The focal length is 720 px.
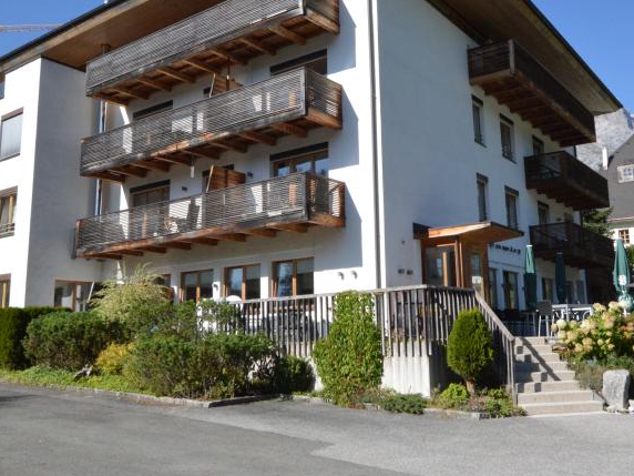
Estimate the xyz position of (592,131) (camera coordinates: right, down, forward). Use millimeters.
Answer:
(12000, -4631, 30532)

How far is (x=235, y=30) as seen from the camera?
20.3 metres

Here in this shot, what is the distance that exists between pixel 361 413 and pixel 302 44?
1170 cm

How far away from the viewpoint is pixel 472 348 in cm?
1310

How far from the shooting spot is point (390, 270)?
18483mm

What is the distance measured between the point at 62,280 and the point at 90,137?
497 centimetres

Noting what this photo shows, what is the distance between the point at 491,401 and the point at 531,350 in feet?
11.6

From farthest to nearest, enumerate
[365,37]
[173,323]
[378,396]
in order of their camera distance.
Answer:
[365,37]
[173,323]
[378,396]

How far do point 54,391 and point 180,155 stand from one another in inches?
345

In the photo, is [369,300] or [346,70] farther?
[346,70]

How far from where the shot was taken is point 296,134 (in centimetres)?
2020

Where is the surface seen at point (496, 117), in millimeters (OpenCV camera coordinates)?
(6528, -4406, 25741)

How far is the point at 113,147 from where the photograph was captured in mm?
23801

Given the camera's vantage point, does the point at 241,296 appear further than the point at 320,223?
Yes

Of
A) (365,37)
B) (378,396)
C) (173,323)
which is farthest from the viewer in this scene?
(365,37)

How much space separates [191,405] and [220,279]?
8922mm

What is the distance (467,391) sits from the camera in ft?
43.9

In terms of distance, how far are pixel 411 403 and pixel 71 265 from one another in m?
16.2

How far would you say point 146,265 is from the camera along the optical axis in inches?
954

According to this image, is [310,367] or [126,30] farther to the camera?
[126,30]

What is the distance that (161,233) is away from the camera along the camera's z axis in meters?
22.0

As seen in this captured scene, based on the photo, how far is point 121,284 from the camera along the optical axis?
20357 millimetres

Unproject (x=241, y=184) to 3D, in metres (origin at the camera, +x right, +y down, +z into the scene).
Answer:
(-2.13, -1.51, 20.38)
